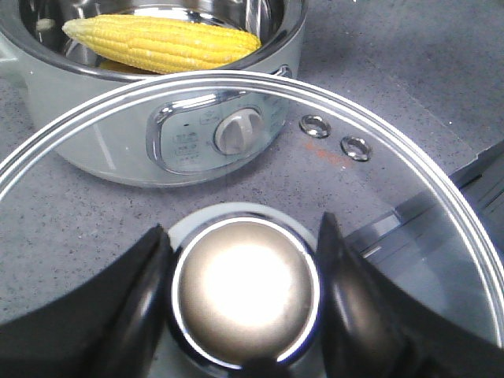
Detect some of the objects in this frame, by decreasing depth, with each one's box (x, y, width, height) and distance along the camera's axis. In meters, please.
1. silver metal ring: [299, 115, 32, 24]; 0.415 m
2. silver metal ring: [340, 136, 32, 26]; 0.402 m
3. yellow corn cob: [62, 14, 199, 59]; 0.334 m
4. gray electric pot: [0, 0, 306, 186]; 0.273 m

